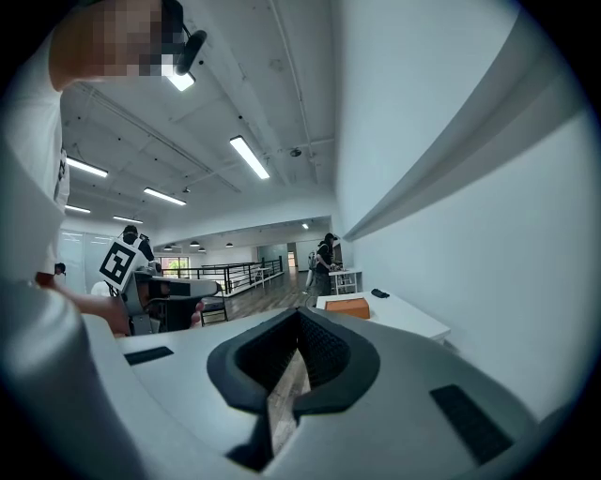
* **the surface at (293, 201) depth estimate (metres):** 3.88
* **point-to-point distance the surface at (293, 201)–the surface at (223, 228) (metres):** 2.37
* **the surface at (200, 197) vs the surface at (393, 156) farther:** surface at (200, 197)
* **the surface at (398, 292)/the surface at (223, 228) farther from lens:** surface at (223, 228)
